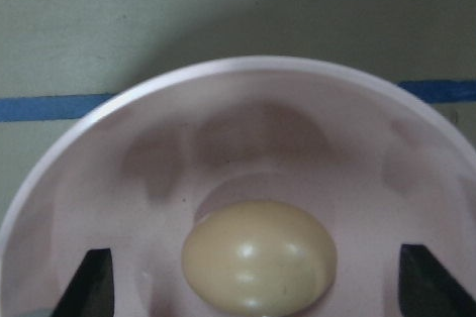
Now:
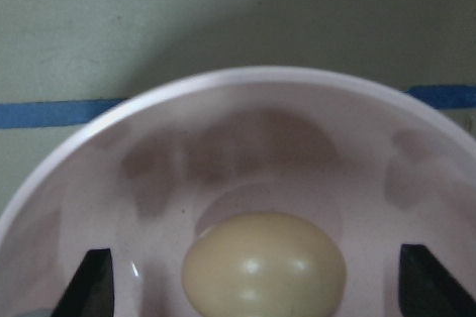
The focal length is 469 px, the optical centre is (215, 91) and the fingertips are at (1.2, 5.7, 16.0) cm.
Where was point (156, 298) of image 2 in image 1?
[157, 282]
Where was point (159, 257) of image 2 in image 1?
[161, 243]
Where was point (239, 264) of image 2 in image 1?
[235, 247]
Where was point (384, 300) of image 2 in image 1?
[374, 284]
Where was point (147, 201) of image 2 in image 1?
[149, 190]
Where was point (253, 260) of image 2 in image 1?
[248, 244]
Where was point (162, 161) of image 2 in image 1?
[164, 151]
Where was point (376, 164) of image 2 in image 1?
[368, 155]
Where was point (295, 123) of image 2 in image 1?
[291, 115]
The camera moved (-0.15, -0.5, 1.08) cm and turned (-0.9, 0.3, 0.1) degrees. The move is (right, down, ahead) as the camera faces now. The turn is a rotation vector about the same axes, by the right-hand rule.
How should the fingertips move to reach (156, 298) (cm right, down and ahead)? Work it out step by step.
Same point in image 1: (157, 282)
Lens distortion: small
With the camera's turn undone = (157, 282) rotated by (0.9, -0.3, -0.1) degrees = (155, 274)
Disparity in y = 274 - 298 = -24 px
Pixels from centre = 274 - 91 = 183 px
Depth = (focal length * move down - pixels from centre * move ahead) / disparity = (469 * (-0.5) - 183 * 1.08) / (-24) = (-234.5 - 197.64) / (-24) = -432.14 / (-24) = 18.0 cm
Right of the camera = (x - centre x) * depth / focal length = (156 - 215) * 18.0 / 469 = -2.3 cm
Down from the camera = (y - centre y) * depth / focal length = (298 - 91) * 18.0 / 469 = 7.9 cm
From the fingertips = (right, down, depth) - fingertips = (-2.3, 7.9, 18.0) - (1.2, 5.7, 16.0) = (-3.5, 2.2, 2.0) cm
Is that point where the fingertips would close? no
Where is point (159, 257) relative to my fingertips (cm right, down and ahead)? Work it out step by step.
Same point in image 1: (161, 243)
Lens distortion: small
With the camera's turn undone = (161, 243) rotated by (0.9, -0.3, -0.1) degrees = (159, 235)
Disparity in y = 235 - 257 = -22 px
Pixels from centre = 235 - 91 = 144 px
Depth = (focal length * move down - pixels from centre * move ahead) / disparity = (469 * (-0.5) - 144 * 1.08) / (-22) = (-234.5 - 155.52) / (-22) = -390.02 / (-22) = 17.7 cm
Right of the camera = (x - centre x) * depth / focal length = (159 - 215) * 17.7 / 469 = -2.1 cm
Down from the camera = (y - centre y) * depth / focal length = (257 - 91) * 17.7 / 469 = 6.3 cm
From the fingertips = (right, down, depth) - fingertips = (-2.1, 6.3, 17.7) - (1.2, 5.7, 16.0) = (-3.3, 0.6, 1.7) cm
Is that point where the fingertips would close? no
